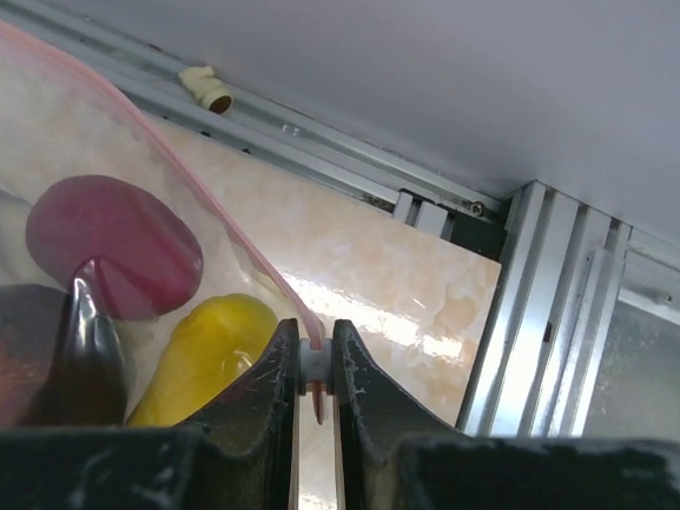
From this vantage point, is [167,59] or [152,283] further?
[167,59]

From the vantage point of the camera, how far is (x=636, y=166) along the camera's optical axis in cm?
33.2

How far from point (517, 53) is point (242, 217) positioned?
19.3 cm

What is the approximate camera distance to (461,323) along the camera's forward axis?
364mm

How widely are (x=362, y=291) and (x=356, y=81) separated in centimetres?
14.1

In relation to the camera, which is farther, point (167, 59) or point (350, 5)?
point (167, 59)

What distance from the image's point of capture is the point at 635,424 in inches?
14.97

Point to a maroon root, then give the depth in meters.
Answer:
(114,245), 0.210 meters

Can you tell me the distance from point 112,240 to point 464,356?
0.249 m

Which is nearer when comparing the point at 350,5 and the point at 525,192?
the point at 350,5

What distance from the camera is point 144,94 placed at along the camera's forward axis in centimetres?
34.3

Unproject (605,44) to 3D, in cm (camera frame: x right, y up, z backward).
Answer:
(12.9, 10.3, -24.9)

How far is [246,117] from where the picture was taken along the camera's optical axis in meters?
0.367

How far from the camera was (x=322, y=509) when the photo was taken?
0.324m

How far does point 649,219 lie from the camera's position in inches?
15.29

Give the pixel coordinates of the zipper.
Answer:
(223, 211)

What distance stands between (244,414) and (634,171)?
13.51 inches

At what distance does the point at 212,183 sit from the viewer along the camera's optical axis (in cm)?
34.0

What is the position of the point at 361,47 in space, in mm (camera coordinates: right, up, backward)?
(13, 126, -309)
